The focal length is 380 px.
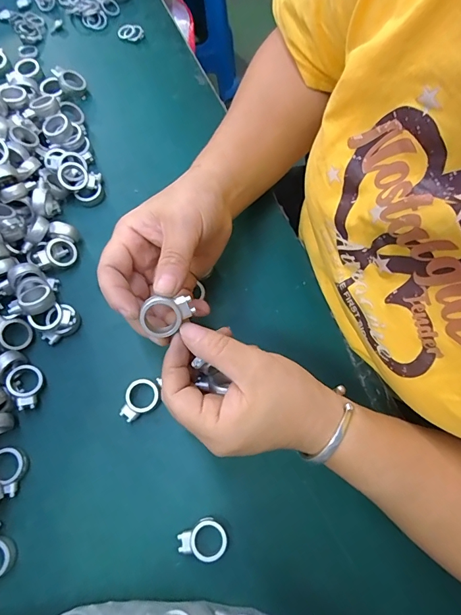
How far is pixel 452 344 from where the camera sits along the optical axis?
0.662 feet

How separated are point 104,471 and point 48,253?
0.184 metres

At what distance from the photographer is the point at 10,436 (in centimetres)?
29.5

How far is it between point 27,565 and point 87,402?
0.116 m

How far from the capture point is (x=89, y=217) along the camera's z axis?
36.0 centimetres

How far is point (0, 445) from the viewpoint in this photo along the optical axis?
291 mm

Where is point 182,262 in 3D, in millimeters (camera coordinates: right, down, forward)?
(-31, -29, 247)

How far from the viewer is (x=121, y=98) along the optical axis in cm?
40.5

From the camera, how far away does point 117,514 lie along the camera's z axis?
0.911 ft

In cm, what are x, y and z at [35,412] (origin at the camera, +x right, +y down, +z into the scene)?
(-15.3, 8.3, 30.0)

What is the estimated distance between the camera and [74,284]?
34.1cm

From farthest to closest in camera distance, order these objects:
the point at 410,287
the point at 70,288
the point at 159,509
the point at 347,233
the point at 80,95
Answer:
1. the point at 80,95
2. the point at 70,288
3. the point at 159,509
4. the point at 347,233
5. the point at 410,287

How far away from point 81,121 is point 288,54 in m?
0.212

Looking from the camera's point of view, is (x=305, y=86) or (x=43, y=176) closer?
(x=305, y=86)

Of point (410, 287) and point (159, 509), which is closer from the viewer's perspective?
point (410, 287)

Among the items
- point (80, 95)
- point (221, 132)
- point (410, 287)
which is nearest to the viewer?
point (410, 287)

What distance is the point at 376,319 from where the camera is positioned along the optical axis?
24.7cm

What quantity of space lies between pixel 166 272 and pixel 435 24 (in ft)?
0.602

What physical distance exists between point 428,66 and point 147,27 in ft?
1.206

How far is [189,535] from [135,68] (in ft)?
1.489

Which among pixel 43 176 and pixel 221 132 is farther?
pixel 43 176

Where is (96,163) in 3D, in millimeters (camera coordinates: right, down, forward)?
(-133, -143, 378)

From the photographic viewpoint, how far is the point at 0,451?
284 millimetres
